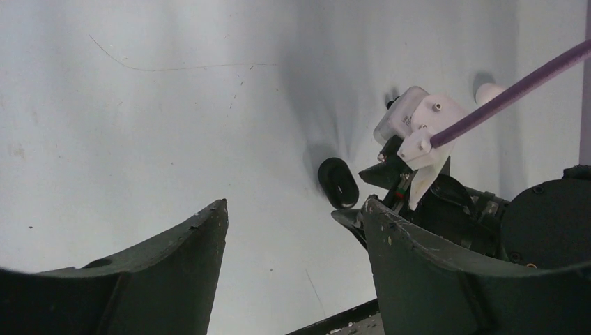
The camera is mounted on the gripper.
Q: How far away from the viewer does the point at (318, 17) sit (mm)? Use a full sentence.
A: Looking through the camera, the point at (318, 17) is about 339 millimeters away.
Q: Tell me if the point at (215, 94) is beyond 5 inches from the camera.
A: Yes.
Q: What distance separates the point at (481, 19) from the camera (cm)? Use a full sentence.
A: The depth of the point at (481, 19) is 47.0 centimeters.
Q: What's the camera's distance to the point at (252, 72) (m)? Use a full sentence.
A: Seen from the camera, the point at (252, 72) lies at a depth of 0.310 meters.
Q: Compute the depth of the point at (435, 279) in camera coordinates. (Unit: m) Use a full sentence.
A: The estimated depth of the point at (435, 279) from the camera is 0.071 meters.
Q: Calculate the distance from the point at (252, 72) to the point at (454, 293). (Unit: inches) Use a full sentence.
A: Going straight from the point at (252, 72) to the point at (454, 293) covers 11.3 inches.
